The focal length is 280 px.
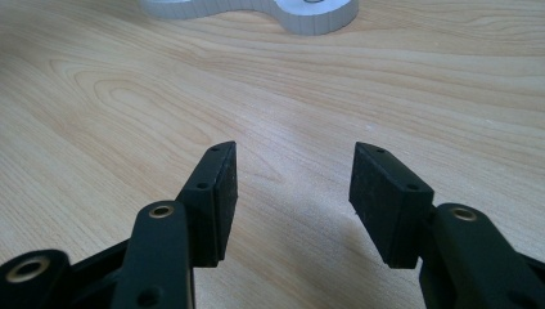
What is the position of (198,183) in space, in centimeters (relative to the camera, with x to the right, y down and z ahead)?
(-1.9, 0.8, 7.4)

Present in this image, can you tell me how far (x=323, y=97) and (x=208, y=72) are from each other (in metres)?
0.084

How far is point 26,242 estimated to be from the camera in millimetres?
143

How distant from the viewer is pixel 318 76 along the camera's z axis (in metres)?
0.172

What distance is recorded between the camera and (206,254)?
2.95 inches

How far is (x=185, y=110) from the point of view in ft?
0.582

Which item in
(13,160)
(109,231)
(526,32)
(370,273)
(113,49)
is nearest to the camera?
(370,273)

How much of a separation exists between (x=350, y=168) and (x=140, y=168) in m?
0.114

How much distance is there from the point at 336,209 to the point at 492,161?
7.2cm

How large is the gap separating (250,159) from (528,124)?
0.132 metres

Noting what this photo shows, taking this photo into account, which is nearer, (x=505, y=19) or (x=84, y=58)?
(x=505, y=19)

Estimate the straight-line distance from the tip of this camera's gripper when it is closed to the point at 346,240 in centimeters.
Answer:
3.6

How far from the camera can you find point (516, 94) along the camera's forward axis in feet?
0.454

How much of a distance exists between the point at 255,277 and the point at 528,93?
0.158 meters

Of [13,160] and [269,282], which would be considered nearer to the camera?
[269,282]

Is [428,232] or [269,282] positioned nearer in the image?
[428,232]

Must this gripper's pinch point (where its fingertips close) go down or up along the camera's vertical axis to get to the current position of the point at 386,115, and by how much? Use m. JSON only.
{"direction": "up", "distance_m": 0.027}

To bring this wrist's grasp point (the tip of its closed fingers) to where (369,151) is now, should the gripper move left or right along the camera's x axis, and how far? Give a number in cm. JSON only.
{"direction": "right", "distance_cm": 2.3}

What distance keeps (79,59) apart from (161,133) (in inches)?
5.47

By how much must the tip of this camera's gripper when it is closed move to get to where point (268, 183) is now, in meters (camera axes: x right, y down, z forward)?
(-0.011, 0.008, 0.024)

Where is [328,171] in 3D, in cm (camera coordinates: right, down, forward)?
(2.7, 0.8, 13.4)

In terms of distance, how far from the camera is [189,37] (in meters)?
0.225

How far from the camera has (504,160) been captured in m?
0.121

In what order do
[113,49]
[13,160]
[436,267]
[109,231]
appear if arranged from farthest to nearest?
[113,49] → [13,160] → [109,231] → [436,267]

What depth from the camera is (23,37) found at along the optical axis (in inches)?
11.19

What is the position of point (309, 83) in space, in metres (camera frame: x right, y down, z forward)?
(0.023, -0.043, 0.170)

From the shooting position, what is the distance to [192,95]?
184 millimetres
